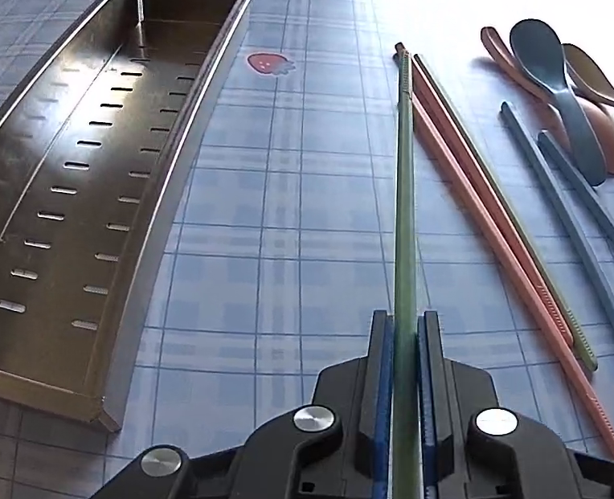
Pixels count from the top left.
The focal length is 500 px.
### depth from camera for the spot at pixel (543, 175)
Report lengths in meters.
0.24 m

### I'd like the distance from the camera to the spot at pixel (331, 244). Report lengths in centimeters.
21 cm

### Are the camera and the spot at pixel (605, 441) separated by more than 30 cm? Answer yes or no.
no

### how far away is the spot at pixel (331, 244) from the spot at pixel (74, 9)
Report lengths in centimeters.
29 cm

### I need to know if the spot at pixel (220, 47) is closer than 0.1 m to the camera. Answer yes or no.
no

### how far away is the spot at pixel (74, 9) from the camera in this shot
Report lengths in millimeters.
324 mm

